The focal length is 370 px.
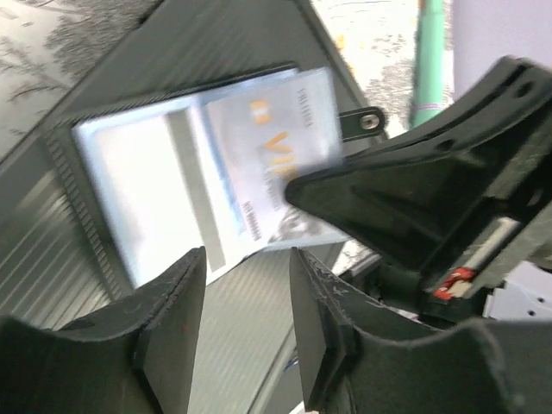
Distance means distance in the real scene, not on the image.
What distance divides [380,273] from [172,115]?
41.8 centimetres

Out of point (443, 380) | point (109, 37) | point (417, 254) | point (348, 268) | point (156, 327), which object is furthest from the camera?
point (348, 268)

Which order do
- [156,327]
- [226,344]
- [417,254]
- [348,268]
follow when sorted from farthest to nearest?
[348,268], [226,344], [417,254], [156,327]

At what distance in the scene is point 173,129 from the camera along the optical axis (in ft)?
0.568

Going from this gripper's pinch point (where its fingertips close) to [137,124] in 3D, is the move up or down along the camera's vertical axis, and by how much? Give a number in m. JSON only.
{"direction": "up", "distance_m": 0.057}

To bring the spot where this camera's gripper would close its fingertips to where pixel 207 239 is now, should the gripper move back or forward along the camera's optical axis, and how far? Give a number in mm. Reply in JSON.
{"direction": "forward", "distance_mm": 42}

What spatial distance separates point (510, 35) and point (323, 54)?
1.775 feet

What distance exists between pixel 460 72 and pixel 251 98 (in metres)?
0.642

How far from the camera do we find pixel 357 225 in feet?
0.631

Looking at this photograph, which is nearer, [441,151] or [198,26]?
[441,151]

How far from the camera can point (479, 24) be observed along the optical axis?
654 millimetres

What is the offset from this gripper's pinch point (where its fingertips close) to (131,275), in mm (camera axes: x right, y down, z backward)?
(-55, 11, -16)

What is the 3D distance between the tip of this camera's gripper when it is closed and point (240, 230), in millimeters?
55

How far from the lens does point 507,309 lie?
41.3cm

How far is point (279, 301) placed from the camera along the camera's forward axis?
244mm

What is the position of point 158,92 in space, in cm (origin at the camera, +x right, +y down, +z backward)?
(-5.8, -5.6, -17.8)

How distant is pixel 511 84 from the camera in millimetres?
161

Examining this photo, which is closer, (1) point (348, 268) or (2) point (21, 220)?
(2) point (21, 220)

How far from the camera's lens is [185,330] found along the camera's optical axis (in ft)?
0.323

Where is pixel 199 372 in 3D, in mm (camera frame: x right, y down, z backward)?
(-43, 92, -202)

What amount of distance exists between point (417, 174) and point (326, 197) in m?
0.043

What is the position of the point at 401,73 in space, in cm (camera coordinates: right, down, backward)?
(18.2, -19.4, -55.0)

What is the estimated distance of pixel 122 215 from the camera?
0.518 ft

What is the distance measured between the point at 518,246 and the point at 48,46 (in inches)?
11.08

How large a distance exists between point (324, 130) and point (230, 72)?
64mm

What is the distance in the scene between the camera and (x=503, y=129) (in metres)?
0.144

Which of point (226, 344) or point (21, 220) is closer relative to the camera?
point (21, 220)
